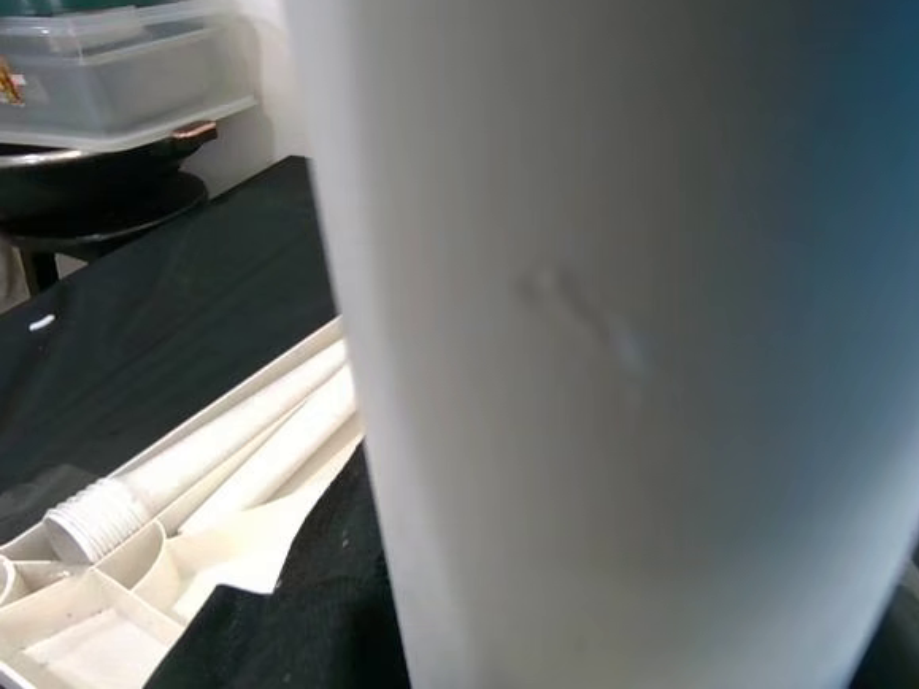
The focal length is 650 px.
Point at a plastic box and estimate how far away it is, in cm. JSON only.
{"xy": [103, 81], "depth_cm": 65.4}
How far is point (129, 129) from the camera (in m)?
0.696
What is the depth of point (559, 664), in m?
0.066
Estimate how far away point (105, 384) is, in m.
0.503
